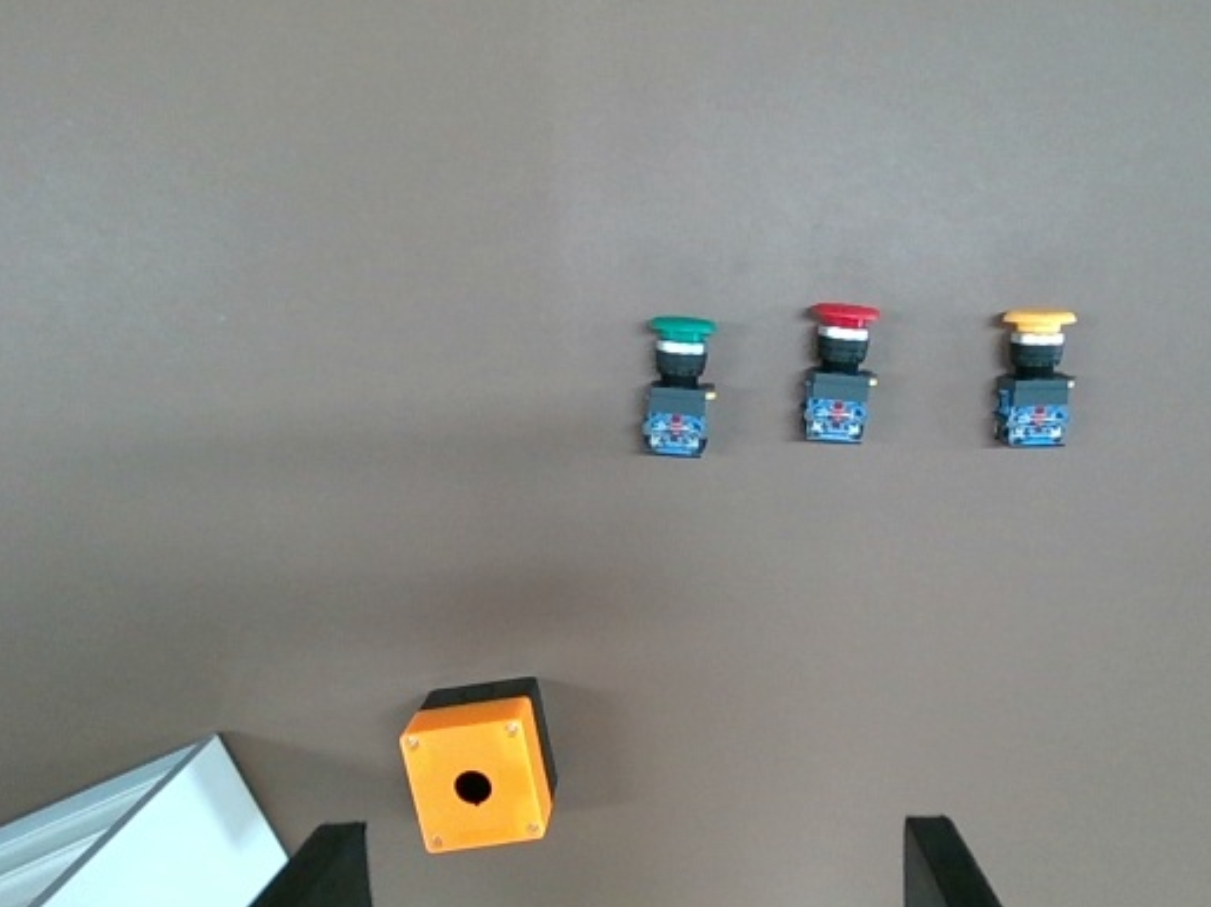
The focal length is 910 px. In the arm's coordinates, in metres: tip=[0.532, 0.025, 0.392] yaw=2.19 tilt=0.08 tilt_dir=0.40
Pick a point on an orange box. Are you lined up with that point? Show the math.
Orange box: at (473, 746)
Spot straight below the gripper: (683, 474)
Gap right in the picture ≈ -0.122 m
Gap up in the picture ≈ -0.145 m
Picture right, in the arm's axes = (cos(yaw), sin(yaw)) = (cos(2.19), sin(2.19)) = (-0.580, 0.814)
Picture up, in the arm's axes = (-sin(yaw), cos(yaw)) = (-0.814, -0.580)
Move = gap right * picture right + gap up * picture up = -0.122 * (-0.580, 0.814) + (-0.145) * (-0.814, -0.580) = (0.189, -0.015) m
New position = tip + move = (0.532, 0.025) + (0.189, -0.015) = (0.721, 0.010) m
Distance to move = sqrt(0.189^2 + (-0.015)^2) = 0.190 m
Lined up (within 0.02 m)? 0.190 >= 0.02, so no
